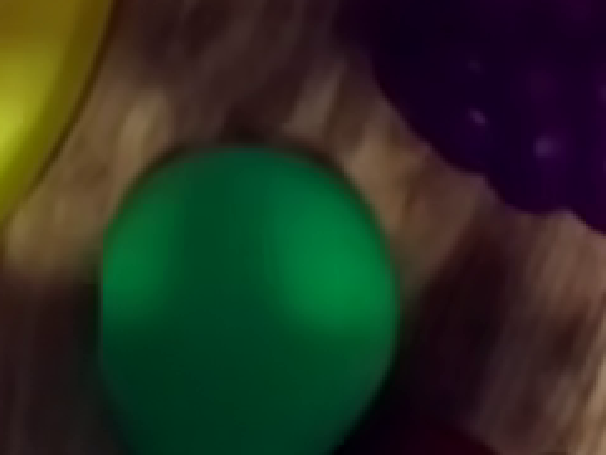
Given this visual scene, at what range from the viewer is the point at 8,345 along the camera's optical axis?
0.211 meters

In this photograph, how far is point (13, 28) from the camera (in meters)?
0.179

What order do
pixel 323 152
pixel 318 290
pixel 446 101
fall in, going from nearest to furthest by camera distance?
pixel 318 290 → pixel 446 101 → pixel 323 152

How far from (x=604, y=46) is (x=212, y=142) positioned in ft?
0.290

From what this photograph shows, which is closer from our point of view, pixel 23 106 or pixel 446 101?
pixel 23 106

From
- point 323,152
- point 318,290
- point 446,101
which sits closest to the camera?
point 318,290

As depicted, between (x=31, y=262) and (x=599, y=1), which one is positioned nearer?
(x=599, y=1)

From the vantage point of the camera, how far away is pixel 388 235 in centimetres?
22.6

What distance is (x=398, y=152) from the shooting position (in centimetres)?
22.6

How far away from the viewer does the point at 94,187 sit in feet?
0.702

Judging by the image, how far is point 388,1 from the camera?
20.4 cm

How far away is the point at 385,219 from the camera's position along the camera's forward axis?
22.6cm

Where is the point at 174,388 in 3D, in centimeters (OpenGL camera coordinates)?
(-2.3, -2.9, -17.2)

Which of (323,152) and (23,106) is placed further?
(323,152)

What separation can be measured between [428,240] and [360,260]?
0.182ft

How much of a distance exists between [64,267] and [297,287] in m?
0.068

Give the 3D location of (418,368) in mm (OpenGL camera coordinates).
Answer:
(27, -33, -227)

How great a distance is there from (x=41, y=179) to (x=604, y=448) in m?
0.149

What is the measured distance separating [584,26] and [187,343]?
0.317ft

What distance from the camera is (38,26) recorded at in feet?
0.590

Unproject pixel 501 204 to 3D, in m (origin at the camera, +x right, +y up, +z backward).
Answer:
(0.047, 0.006, -0.230)

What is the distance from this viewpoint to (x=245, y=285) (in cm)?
16.9

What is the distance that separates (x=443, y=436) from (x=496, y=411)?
3.6 centimetres
